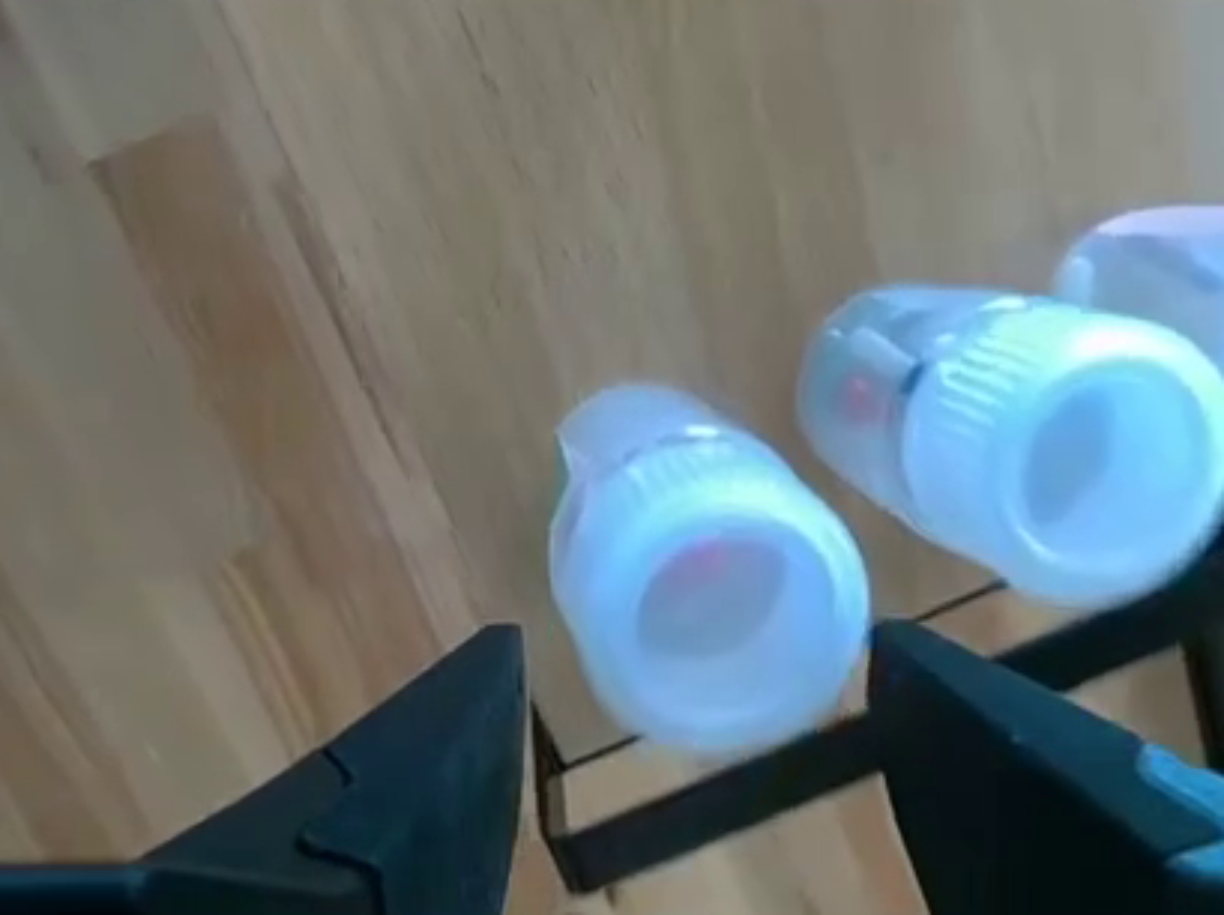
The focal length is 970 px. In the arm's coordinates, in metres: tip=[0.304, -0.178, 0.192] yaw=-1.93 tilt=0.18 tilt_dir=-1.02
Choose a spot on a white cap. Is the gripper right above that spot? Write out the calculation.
White cap: pixel (704, 557)
Spot straight below the gripper: (713, 658)
Offset right in the picture ≈ -0.002 m
Offset up in the picture ≈ 0.013 m
Picture right, in the arm's axes = (cos(yaw), sin(yaw)) = (cos(-1.93), sin(-1.93)) = (-0.352, -0.936)
Picture up, in the arm's axes = (-sin(yaw), cos(yaw)) = (0.936, -0.352)
Move = offset right × picture right + offset up × picture up = -0.002 × (-0.352, -0.936) + 0.013 × (0.936, -0.352) = (0.013, -0.003) m
Goal = tip + move = (0.304, -0.178) + (0.013, -0.003) = (0.317, -0.181) m
Distance to move = √(0.013² + (-0.003)²) = 0.013 m
Lined up (within 0.02 m)? 0.013 < 0.02, so yes
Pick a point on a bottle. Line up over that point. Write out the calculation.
Bottle: pixel (1024, 420)
Spot straight below the gripper: (713, 658)
Offset right in the picture ≈ 0.033 m
Offset up in the picture ≈ 0.027 m
Picture right, in the arm's axes = (cos(yaw), sin(yaw)) = (cos(-1.93), sin(-1.93)) = (-0.352, -0.936)
Picture up, in the arm's axes = (-sin(yaw), cos(yaw)) = (0.936, -0.352)
Move = offset right × picture right + offset up × picture up = 0.033 × (-0.352, -0.936) + 0.027 × (0.936, -0.352) = (0.014, -0.040) m
Goal = tip + move = (0.304, -0.178) + (0.014, -0.040) = (0.318, -0.218) m
Distance to move = √(0.014² + (-0.040)²) = 0.042 m
Lined up before the move (within 0.02 m)? 0.042 ≥ 0.02, so no
